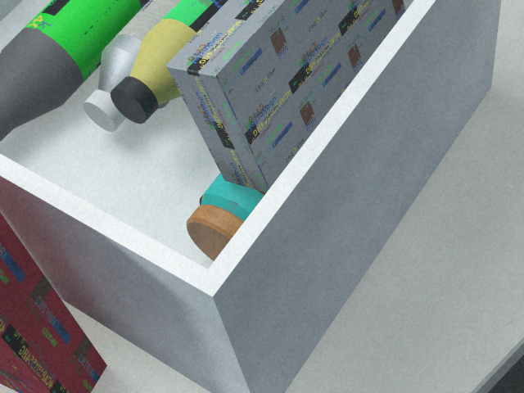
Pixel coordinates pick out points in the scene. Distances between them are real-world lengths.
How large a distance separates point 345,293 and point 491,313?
0.302ft

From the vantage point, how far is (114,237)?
0.43 metres

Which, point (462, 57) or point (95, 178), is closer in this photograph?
point (462, 57)

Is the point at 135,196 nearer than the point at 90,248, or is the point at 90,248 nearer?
the point at 90,248

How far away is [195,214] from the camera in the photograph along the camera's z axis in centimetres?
57.2

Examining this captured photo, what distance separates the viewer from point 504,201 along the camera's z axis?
24.16 inches

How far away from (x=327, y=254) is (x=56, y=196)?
15.7 centimetres

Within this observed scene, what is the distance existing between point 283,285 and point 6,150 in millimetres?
308

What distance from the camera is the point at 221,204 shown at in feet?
1.86

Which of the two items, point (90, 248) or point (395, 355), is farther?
point (395, 355)

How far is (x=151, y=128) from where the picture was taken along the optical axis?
68.4cm

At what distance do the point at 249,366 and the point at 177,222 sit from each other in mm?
174

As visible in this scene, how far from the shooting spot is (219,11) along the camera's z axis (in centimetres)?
52.7

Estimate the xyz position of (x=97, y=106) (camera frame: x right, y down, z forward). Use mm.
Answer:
(-117, -64, 644)

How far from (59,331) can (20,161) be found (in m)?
0.21

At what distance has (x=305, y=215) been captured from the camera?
18.22 inches

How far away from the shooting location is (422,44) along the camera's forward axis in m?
0.50

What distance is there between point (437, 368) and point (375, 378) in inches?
1.52

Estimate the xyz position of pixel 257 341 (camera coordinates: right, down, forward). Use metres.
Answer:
(-0.002, 0.076, 0.480)

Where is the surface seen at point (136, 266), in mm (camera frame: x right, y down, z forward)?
(-62, 34, 444)

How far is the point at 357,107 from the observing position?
1.509ft

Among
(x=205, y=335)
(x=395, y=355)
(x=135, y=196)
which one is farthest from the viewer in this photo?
(x=135, y=196)

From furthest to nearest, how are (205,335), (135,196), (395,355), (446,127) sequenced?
(135,196) > (446,127) > (395,355) > (205,335)
